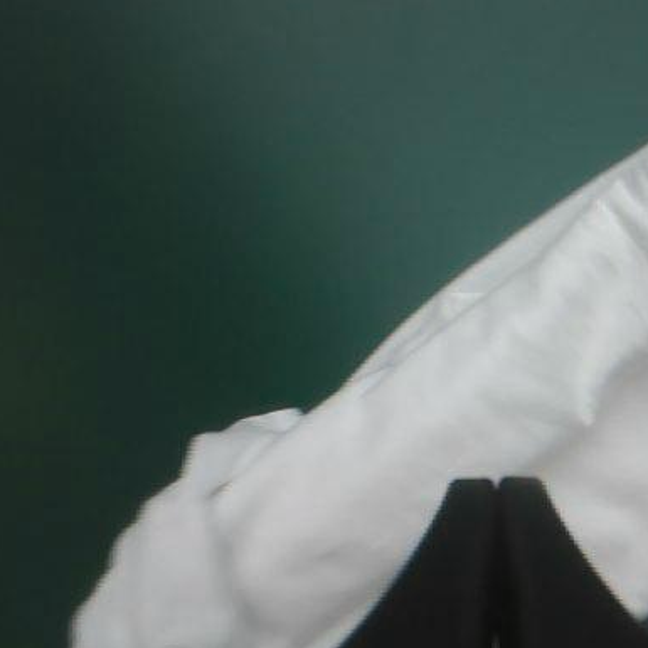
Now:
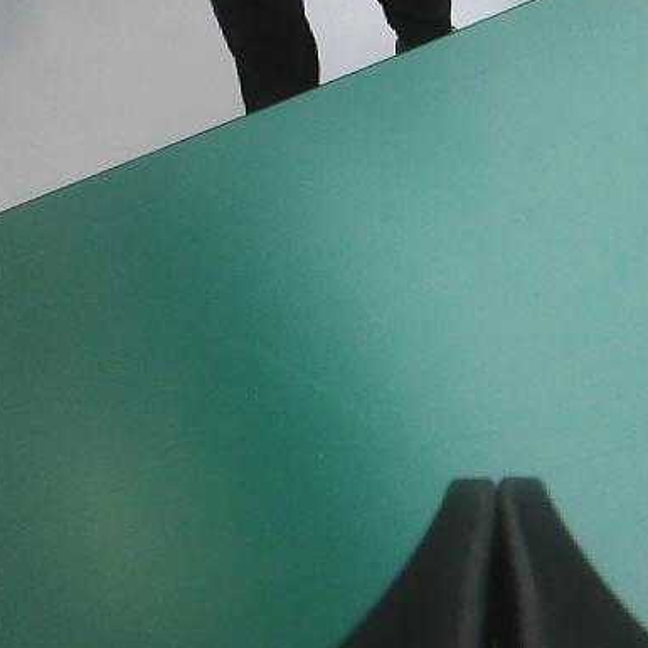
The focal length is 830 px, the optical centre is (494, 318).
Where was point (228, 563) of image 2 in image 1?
out of view
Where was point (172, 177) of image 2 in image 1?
out of view
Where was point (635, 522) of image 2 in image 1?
hidden
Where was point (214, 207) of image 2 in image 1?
out of view
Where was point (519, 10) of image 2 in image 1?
out of view
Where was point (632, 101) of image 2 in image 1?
out of view
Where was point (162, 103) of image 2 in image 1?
out of view
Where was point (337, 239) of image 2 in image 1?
out of view
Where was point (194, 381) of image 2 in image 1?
out of view
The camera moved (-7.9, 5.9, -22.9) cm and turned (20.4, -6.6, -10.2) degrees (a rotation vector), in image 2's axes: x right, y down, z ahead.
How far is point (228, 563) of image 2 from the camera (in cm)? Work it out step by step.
Same point in image 1: out of view, so can't triangulate
Estimated depth ≈ 48.8 cm
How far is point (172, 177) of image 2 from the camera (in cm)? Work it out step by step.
Same point in image 1: out of view, so can't triangulate
Estimated depth ≈ 64.1 cm
